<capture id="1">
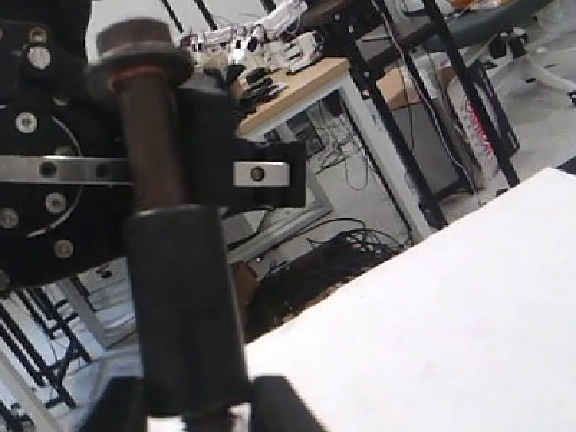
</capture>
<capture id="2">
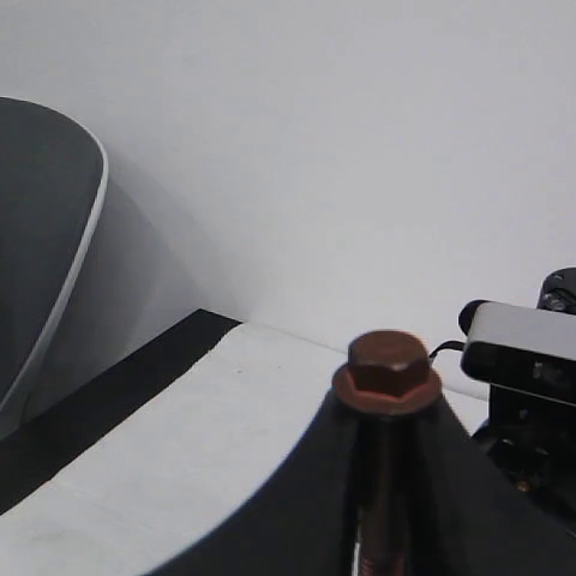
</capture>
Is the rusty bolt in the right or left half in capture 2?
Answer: right
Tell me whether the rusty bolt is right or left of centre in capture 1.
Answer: left
